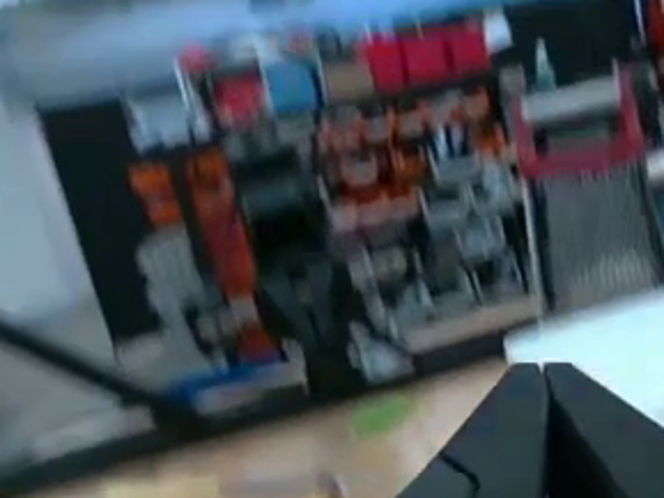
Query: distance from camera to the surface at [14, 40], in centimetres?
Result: 458.8 centimetres
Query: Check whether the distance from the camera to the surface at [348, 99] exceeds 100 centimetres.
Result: yes
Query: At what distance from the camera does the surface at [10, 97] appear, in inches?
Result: 182.7 inches
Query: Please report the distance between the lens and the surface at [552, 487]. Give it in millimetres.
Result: 84 millimetres
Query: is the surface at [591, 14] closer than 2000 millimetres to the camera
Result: no
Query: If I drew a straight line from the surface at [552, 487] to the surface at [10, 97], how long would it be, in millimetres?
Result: 4990 millimetres
